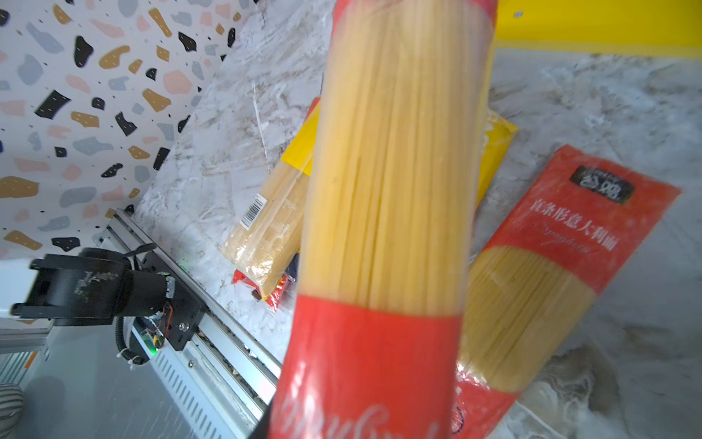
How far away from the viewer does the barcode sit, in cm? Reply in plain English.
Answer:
Its depth is about 28.4 cm.
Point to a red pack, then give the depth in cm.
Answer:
x=563, y=247, 19.9 cm
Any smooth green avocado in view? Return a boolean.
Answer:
false
